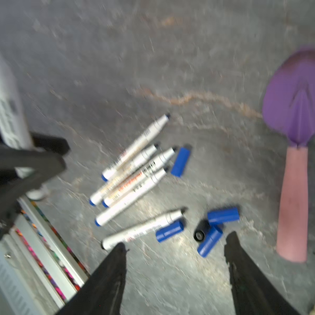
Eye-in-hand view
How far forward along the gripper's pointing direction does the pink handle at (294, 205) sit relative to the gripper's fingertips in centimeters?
6.3
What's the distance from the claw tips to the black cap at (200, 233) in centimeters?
11.5
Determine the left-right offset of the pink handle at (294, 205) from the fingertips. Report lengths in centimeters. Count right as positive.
11.0
